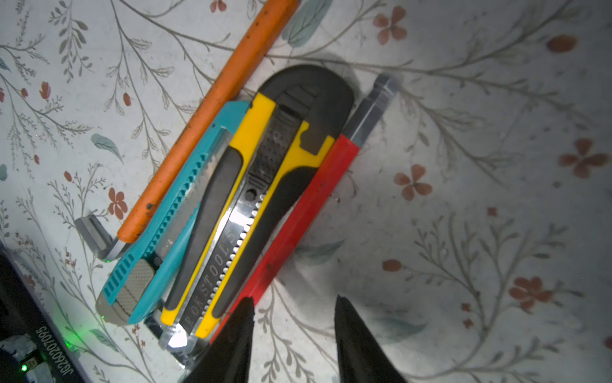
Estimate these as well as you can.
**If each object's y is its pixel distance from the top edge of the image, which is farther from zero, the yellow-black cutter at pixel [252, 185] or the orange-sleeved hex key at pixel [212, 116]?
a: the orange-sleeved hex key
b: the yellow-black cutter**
b: the yellow-black cutter

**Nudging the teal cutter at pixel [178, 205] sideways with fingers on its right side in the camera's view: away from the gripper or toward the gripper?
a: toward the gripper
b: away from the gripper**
b: away from the gripper

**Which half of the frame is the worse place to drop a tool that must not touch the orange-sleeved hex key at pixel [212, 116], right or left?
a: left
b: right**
a: left

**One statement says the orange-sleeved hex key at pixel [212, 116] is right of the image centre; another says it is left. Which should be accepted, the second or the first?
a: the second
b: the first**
a: the second

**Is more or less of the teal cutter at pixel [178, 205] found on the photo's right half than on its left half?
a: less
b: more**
a: less

